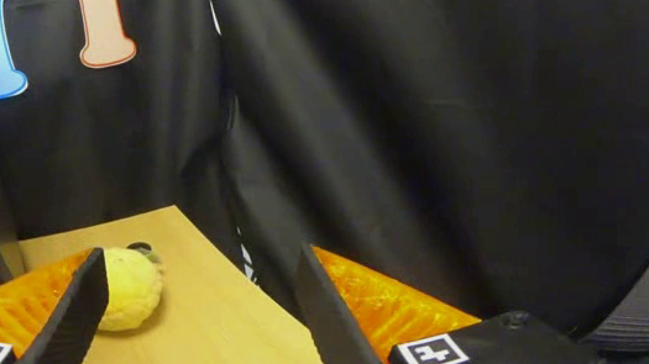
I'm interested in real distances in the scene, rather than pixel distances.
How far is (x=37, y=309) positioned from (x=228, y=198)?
1104mm

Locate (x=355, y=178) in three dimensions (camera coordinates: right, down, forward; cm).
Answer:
(6.6, -0.7, 84.4)

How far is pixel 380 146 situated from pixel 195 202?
619 millimetres

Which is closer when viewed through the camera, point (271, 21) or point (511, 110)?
point (511, 110)

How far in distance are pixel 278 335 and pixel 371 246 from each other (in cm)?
29.9

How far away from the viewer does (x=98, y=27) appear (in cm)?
73.7

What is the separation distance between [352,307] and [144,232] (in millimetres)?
889

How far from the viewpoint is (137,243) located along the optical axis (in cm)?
82.6

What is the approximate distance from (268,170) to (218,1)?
530mm

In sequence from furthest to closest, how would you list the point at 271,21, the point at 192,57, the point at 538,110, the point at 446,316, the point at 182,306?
the point at 192,57
the point at 271,21
the point at 182,306
the point at 538,110
the point at 446,316

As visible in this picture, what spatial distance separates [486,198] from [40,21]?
1009 millimetres

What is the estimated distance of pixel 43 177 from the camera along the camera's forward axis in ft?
2.507

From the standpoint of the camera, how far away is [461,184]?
0.723m

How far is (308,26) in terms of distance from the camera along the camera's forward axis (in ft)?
2.589

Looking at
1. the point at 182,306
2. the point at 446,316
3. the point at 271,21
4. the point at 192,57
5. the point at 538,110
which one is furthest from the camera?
the point at 192,57

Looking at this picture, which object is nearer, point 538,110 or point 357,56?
point 538,110

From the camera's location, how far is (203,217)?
1.180 metres

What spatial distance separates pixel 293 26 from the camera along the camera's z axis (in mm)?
810

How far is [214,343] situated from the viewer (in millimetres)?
631

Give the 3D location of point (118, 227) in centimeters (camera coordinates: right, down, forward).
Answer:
(-49.5, 15.1, 88.6)

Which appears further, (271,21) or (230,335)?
(271,21)

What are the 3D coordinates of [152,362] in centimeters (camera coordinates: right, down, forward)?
(-25.0, 36.8, 56.9)

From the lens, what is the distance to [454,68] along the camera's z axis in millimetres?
645
